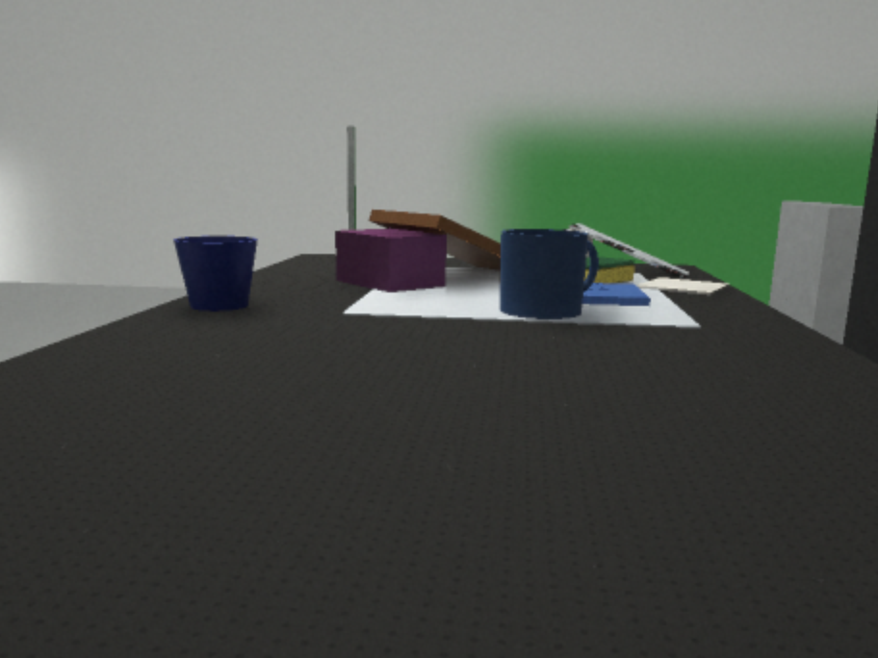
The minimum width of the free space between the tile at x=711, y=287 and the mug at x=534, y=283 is 18cm.
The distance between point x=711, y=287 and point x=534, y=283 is 36cm.
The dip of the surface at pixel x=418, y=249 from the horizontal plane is 90 degrees.
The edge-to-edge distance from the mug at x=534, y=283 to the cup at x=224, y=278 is 28cm.
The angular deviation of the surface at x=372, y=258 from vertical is 0 degrees.
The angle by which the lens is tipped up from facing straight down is 78 degrees.
